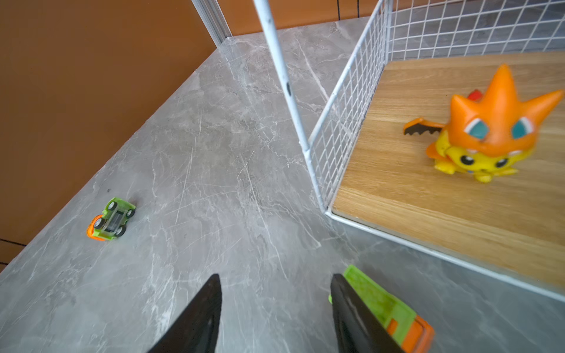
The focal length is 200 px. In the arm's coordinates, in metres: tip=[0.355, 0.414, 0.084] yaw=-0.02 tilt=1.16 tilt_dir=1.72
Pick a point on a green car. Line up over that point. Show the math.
Green car: at (106, 228)
Where the gripper would land: (307, 301)
Gap right in the picture ≈ -0.239 m
Gap up in the picture ≈ 0.082 m
Picture right, in the arm's axes = (cos(yaw), sin(yaw)) = (cos(-0.02), sin(-0.02)) = (1.000, -0.020)
Picture up, in the arm's axes = (-sin(yaw), cos(yaw)) = (0.020, 1.000)
Move = gap right · picture right + gap up · picture up = -0.239 · (1.000, -0.020) + 0.082 · (0.020, 1.000) = (-0.237, 0.087) m
Goal = tip + move = (0.355, 0.414) + (-0.237, 0.087) = (0.118, 0.501) m
Length of the move = √((-0.237)² + 0.087²) = 0.252 m
Lined up already (within 0.02 m)? 0.252 ≥ 0.02, so no
